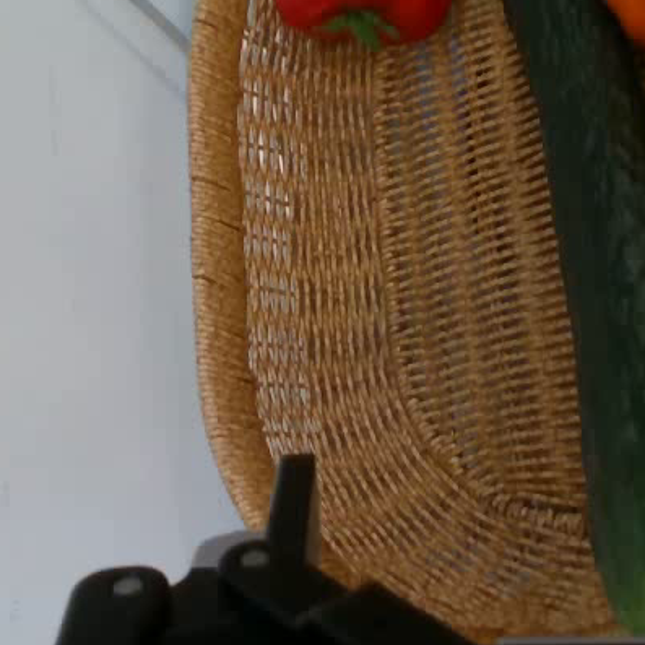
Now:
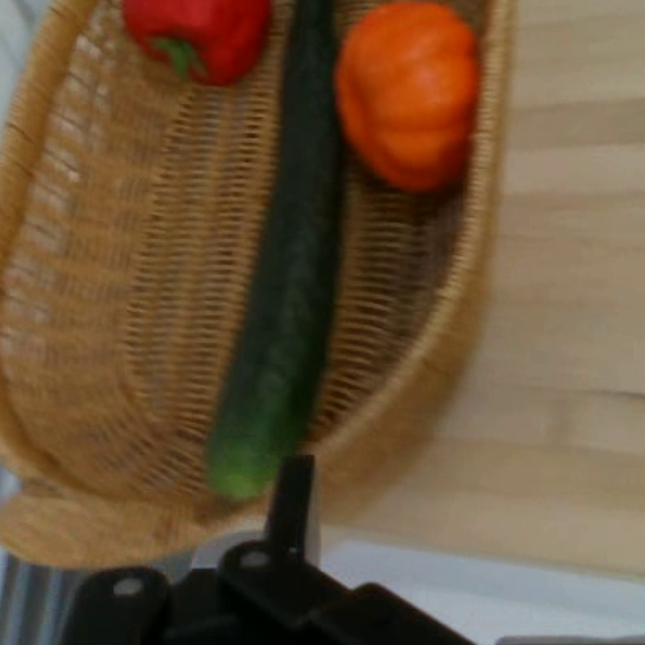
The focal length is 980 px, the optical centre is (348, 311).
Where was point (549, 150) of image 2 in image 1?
out of view
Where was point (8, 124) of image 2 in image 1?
[194, 177]
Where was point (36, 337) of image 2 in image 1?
[306, 422]
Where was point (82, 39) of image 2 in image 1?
[243, 45]
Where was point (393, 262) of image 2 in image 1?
out of view
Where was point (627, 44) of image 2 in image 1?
out of view
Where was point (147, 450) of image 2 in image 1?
[487, 535]
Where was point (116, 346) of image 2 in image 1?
[402, 405]
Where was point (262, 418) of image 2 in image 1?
out of view
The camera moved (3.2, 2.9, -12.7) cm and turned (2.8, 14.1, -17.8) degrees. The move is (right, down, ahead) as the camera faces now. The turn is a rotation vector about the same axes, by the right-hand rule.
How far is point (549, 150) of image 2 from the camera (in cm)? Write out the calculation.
Match in image 1: out of view, so can't triangulate
Depth ≈ 46.8 cm
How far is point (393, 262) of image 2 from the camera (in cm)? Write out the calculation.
Match in image 1: out of view, so can't triangulate
Depth ≈ 47.3 cm
